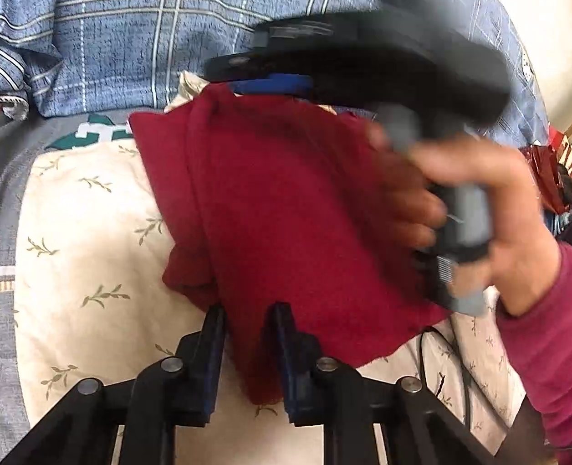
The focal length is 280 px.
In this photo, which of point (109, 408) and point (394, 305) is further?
point (394, 305)

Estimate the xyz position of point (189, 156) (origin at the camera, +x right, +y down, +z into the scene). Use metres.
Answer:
(-0.059, -0.047, 0.161)

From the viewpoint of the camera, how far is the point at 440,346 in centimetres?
20.8

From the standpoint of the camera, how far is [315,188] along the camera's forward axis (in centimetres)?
17.8

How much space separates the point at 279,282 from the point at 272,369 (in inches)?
1.68

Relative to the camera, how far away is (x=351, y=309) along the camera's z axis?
14.9 centimetres

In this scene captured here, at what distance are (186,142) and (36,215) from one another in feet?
0.367

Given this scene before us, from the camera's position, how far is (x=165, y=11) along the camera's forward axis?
0.569 ft

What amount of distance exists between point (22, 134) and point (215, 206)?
197mm

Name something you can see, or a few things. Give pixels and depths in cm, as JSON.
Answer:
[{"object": "red garment", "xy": [285, 213], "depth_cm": 15.7}, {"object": "blue quilt", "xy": [116, 32], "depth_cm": 16.7}, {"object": "cream leaf-print sheet", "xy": [89, 259], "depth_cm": 12.5}]

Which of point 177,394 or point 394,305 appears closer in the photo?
point 177,394

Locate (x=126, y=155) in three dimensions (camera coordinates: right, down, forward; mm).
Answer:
(-115, -58, 177)

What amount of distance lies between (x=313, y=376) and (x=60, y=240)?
0.151m

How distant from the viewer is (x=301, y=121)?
205 mm

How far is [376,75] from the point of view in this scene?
0.329 ft

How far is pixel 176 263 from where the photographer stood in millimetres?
132

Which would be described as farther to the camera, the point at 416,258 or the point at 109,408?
the point at 416,258

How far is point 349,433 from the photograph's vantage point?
0.052 m
